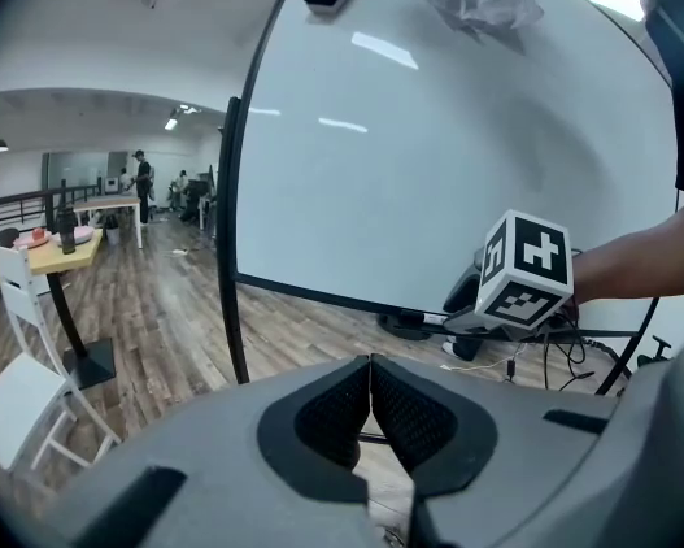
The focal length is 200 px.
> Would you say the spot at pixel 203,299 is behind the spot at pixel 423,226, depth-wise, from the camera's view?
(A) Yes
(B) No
A
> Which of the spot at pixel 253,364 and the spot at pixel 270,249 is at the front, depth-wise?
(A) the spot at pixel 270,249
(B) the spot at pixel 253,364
A
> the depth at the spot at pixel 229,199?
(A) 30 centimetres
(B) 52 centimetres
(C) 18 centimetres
A
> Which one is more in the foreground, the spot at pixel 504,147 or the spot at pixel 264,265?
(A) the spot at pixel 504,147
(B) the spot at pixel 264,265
A
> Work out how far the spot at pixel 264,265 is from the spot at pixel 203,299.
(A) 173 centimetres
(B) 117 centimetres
A
